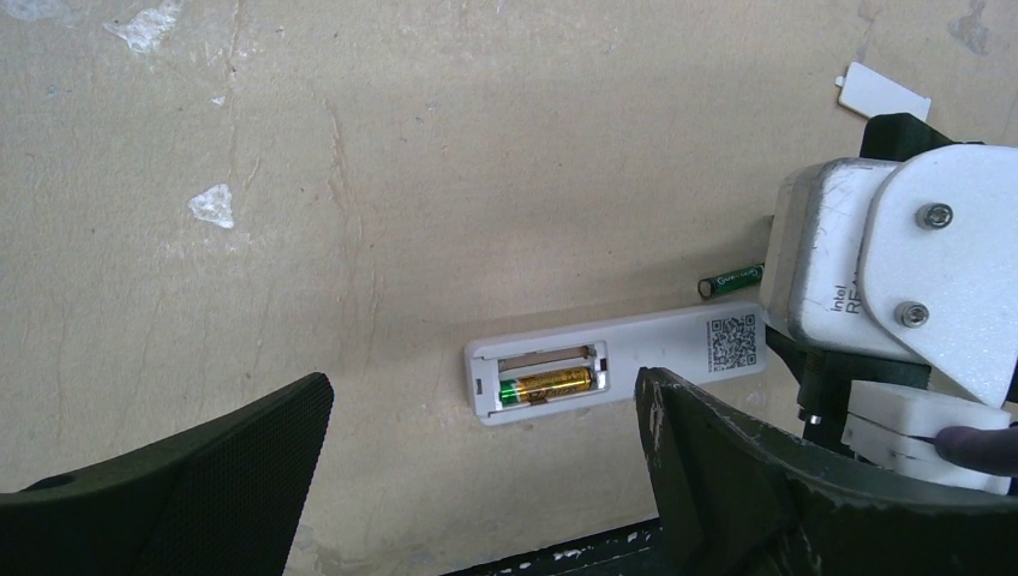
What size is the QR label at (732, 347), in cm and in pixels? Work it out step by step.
Physical size: about 2.5 cm
Edges: (731, 316), (733, 368)
Size in the image = sqrt((733 - 731)^2 + (368 - 316)^2) = 52 px
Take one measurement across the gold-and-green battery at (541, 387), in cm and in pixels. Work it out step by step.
Physical size: about 4.2 cm
Edges: (499, 395), (592, 378)
Size in the image = sqrt((592 - 499)^2 + (395 - 378)^2) = 95 px
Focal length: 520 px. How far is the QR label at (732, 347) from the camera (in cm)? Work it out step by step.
Distance = focal length * physical size / size in the image = 520 * 2.5 / 52 = 25.0 cm
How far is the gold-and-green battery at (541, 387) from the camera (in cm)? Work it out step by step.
Distance = focal length * physical size / size in the image = 520 * 4.2 / 95 = 23.0 cm
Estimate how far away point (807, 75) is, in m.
0.273
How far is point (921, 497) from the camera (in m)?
0.065
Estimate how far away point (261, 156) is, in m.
0.209
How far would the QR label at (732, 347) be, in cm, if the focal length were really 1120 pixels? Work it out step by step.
Distance = focal length * physical size / size in the image = 1120 * 2.5 / 52 = 53.8 cm
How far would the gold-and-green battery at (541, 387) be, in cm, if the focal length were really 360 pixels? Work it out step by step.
Distance = focal length * physical size / size in the image = 360 * 4.2 / 95 = 15.9 cm
